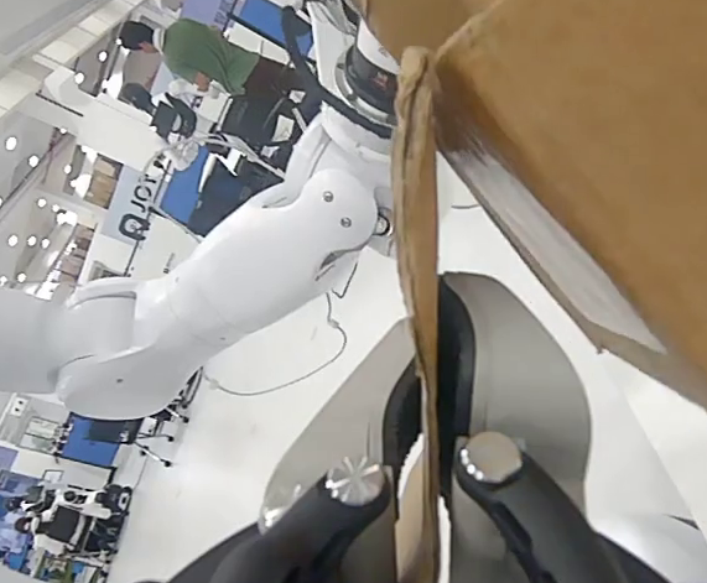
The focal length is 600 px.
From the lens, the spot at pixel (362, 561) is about 8.1 cm away.
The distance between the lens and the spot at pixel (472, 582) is 8.6 cm.
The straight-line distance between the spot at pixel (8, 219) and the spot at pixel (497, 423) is 735.5 cm.
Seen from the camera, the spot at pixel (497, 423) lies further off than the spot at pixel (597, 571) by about 2.8 cm.
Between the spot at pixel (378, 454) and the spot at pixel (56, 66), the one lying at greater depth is the spot at pixel (56, 66).
